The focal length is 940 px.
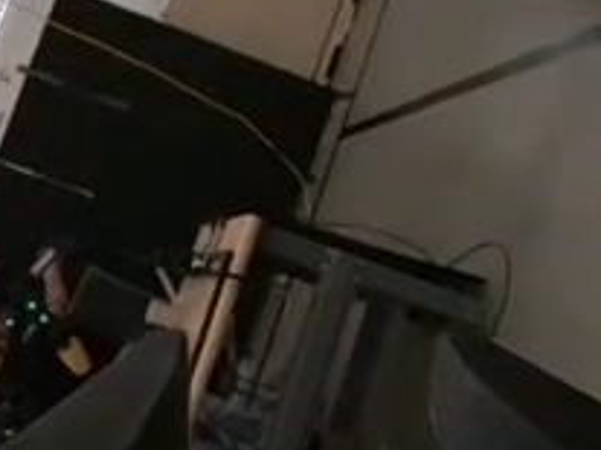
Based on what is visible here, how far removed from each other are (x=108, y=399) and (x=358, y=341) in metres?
3.13

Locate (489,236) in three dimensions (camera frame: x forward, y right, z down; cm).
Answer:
(338.3, 66.2, 4.0)

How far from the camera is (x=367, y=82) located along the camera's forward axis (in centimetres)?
552.4

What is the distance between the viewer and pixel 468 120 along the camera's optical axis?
12.912 feet

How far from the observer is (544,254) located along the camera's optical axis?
9.771 feet

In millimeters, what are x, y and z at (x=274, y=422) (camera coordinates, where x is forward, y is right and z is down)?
(2614, -77, 546)

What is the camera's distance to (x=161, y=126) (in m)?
5.03

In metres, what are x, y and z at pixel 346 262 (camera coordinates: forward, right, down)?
(2.880, 0.135, 0.114)

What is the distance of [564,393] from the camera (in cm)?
8.7

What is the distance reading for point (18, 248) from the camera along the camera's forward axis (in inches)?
188.39

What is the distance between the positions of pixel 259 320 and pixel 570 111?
1242 millimetres

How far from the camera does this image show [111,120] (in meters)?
4.96

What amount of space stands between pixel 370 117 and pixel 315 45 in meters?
0.53

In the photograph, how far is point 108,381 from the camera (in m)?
0.09

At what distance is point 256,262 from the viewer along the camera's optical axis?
271.4cm
